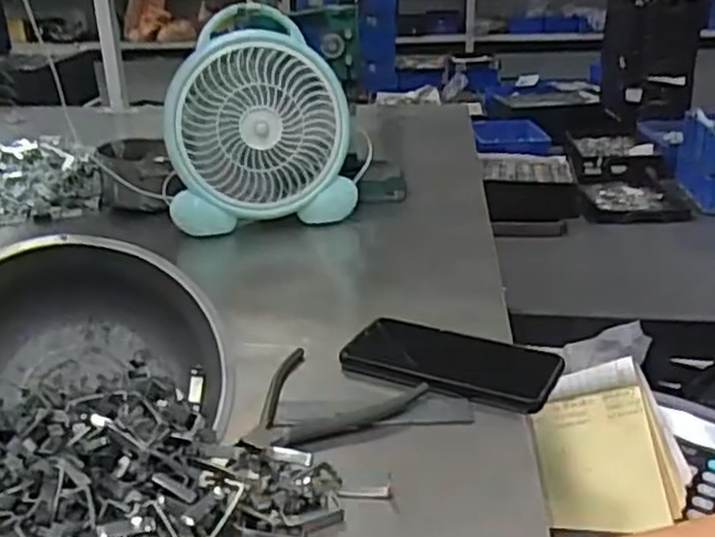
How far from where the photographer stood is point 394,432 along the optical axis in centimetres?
51.6

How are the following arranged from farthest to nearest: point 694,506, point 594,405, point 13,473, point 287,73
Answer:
1. point 287,73
2. point 594,405
3. point 694,506
4. point 13,473

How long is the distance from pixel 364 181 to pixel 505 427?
0.513 meters

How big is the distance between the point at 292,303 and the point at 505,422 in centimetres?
28.8

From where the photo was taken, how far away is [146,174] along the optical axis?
94.2 centimetres

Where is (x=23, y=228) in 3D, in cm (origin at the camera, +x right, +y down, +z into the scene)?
(-41.8, -5.0, 93.9)

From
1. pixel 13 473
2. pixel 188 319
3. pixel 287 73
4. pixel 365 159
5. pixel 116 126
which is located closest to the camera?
pixel 13 473

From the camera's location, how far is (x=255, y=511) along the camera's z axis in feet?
1.397

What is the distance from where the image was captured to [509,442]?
1.692 feet

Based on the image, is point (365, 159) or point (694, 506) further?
point (365, 159)

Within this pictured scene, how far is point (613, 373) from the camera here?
71.0 centimetres

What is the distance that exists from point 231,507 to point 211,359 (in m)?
0.102

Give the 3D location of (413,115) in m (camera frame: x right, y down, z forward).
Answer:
(0.108, -0.294, 1.441)

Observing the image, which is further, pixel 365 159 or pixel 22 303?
pixel 365 159

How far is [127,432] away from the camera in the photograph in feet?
1.391

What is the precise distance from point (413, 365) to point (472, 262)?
0.228 meters

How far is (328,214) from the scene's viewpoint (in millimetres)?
907

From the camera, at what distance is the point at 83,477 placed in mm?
419

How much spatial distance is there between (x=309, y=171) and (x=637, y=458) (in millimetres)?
474

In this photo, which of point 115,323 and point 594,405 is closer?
point 115,323

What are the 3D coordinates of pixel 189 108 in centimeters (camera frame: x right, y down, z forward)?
(-18.6, -17.8, 83.4)

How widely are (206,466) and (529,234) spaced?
234.7cm

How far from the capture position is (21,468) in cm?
41.1
